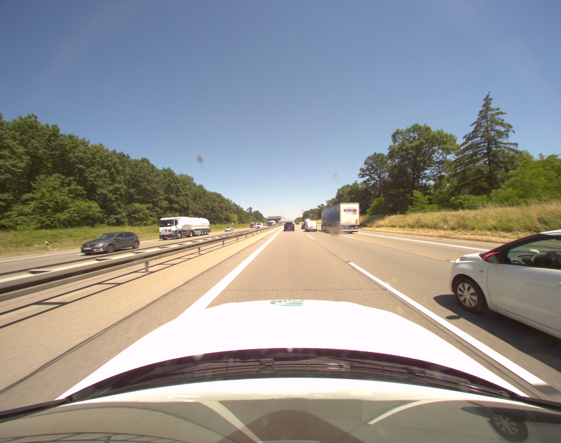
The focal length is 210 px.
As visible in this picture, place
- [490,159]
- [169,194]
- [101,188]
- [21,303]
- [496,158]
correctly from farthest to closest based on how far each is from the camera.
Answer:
[169,194], [101,188], [490,159], [496,158], [21,303]

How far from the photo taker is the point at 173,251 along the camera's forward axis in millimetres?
7783

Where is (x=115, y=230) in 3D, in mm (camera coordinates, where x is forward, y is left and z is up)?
(32361, 25998, -1580)

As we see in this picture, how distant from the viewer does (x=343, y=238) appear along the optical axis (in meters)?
19.5

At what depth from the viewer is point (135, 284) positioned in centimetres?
553

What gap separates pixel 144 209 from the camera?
51.1m

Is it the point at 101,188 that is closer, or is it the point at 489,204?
the point at 489,204

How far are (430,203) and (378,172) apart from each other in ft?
83.5

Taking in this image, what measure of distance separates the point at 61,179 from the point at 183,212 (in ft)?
128

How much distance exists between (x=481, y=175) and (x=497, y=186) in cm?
223

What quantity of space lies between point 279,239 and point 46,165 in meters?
40.1

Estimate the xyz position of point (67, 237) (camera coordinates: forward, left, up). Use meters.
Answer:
(24.52, 25.37, -1.97)

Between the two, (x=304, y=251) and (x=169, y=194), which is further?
(x=169, y=194)

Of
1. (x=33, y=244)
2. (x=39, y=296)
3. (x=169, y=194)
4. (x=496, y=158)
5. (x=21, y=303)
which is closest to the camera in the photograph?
(x=21, y=303)

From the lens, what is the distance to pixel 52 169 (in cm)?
3638

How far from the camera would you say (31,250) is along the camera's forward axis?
778 inches

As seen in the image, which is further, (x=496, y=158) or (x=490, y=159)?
(x=490, y=159)

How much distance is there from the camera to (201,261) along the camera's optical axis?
8.66 metres

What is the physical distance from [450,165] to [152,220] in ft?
214

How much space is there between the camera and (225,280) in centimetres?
570

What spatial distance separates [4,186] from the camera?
31.0 m

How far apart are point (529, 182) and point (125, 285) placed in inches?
1093

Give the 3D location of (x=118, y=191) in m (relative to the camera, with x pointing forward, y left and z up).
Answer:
(45.52, 35.89, 6.14)
